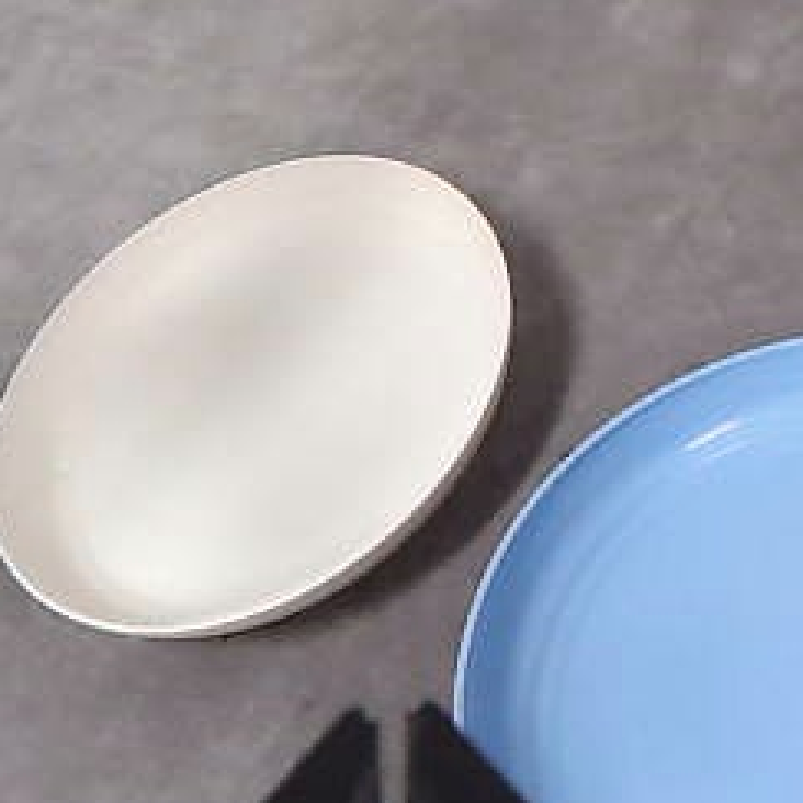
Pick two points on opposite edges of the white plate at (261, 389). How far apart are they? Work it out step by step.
Physical span ≈ 19.6 cm
Edges: (48, 603), (460, 191)
Apparent span = √((460 − 48)² + (603 − 191)²) = 583 px
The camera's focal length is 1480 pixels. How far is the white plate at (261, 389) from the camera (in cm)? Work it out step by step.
Depth = focal length × physical span ÷ apparent span = 1480 × 19.6 ÷ 583 = 49.8 cm
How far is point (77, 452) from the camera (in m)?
0.549
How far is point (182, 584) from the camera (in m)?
0.479
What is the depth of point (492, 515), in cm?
45.5
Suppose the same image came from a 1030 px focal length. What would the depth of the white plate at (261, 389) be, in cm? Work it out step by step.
Depth = focal length × physical span ÷ apparent span = 1030 × 19.6 ÷ 583 = 34.6 cm
